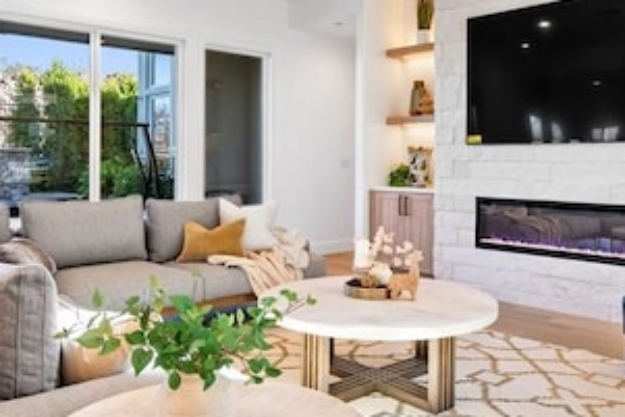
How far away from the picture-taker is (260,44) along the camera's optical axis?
6787 mm

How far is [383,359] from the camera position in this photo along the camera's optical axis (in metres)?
3.58

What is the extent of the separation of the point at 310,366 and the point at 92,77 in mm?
4055

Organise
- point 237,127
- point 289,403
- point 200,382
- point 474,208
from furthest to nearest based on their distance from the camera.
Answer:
point 237,127
point 474,208
point 289,403
point 200,382

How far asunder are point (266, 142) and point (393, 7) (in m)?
2.07

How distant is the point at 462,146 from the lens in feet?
17.7

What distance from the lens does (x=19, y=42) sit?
17.6ft

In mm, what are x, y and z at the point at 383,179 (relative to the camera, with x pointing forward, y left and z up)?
(6374, -752, 325)

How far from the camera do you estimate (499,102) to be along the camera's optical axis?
5072mm

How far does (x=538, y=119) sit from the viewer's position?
15.9 feet

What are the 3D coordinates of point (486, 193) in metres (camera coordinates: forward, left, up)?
(5.24, -1.52, 0.14)

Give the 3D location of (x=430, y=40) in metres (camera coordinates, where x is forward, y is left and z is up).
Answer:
(6.03, -1.22, 1.73)

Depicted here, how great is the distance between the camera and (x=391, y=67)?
635cm

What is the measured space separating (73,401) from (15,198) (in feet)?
14.3

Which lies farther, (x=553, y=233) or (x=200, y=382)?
(x=553, y=233)

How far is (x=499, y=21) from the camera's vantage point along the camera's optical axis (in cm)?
498

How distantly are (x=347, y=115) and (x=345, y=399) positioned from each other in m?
5.19

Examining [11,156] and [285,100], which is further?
[285,100]

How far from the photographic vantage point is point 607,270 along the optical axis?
4.48 metres

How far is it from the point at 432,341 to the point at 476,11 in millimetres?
3431

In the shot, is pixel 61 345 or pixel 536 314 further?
pixel 536 314

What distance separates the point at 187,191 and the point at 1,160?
1754 millimetres

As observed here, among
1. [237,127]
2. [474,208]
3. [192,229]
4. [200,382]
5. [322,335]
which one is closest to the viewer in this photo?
[200,382]
